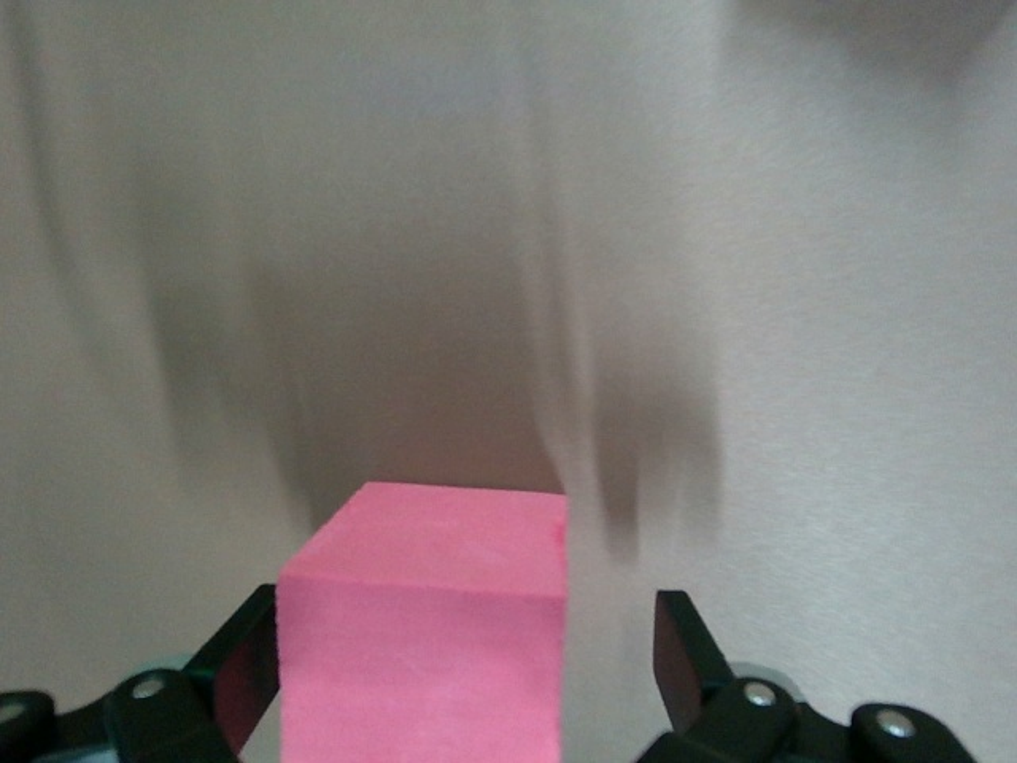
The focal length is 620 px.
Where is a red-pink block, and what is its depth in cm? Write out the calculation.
Pixel: (426, 636)
Edges: (277, 623), (563, 623)
Apparent span = 563 - 277 = 286 px
Real span ≈ 5.8 cm
Distance = focal length × real span / apparent span = 620 × 5.8 / 286 = 12.6 cm
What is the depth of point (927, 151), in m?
0.146
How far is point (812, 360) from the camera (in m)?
0.158
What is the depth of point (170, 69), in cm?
17.9
